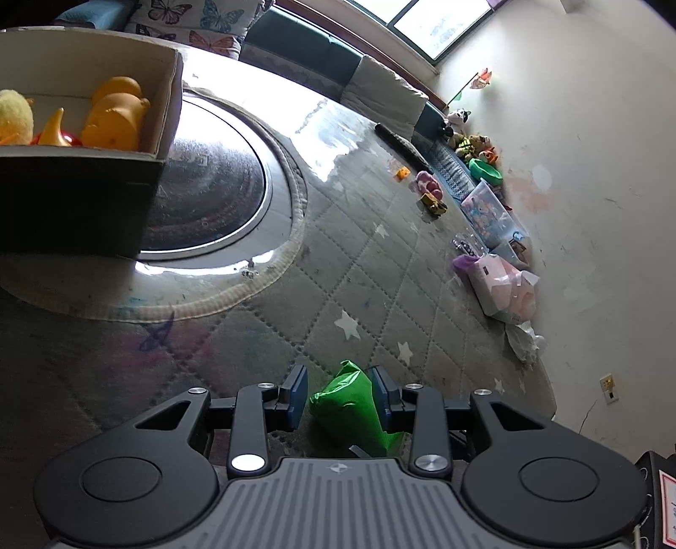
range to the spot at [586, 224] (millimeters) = 1482
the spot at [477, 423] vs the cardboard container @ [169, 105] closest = spot at [477, 423]
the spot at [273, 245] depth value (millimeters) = 237
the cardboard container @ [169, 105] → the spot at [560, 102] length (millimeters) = 2500
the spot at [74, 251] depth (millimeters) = 127
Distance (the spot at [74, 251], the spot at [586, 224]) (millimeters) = 2203
